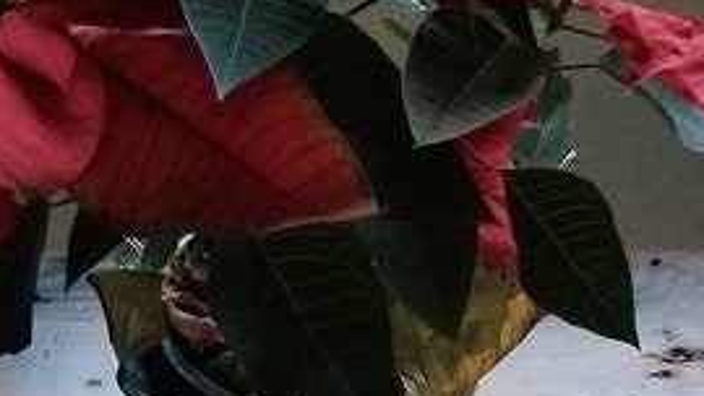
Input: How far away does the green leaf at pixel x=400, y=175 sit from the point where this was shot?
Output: about 946 millimetres
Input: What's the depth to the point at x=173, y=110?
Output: about 896 millimetres
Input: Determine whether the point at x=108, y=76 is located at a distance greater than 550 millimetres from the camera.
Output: yes
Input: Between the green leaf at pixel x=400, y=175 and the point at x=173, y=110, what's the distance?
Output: about 94 millimetres
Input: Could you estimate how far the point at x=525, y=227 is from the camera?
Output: about 991 millimetres
